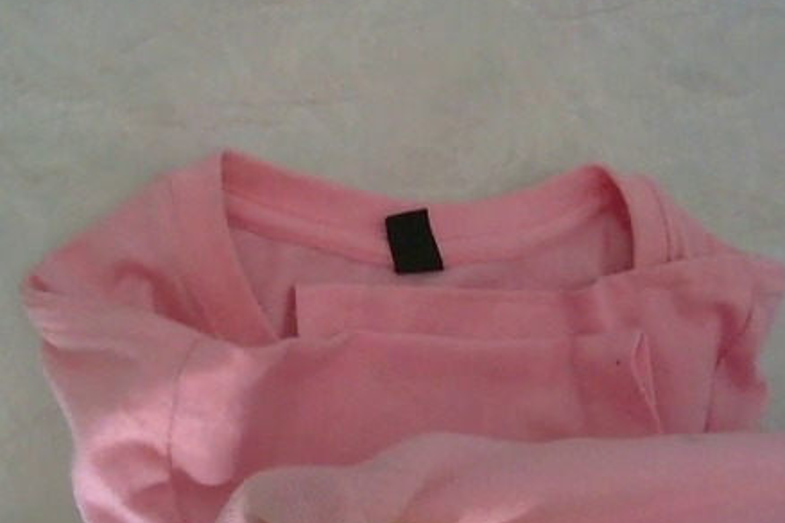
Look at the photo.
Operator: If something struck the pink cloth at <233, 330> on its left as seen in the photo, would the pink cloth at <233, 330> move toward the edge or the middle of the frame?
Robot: the middle
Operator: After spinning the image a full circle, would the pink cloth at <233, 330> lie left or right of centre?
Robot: left
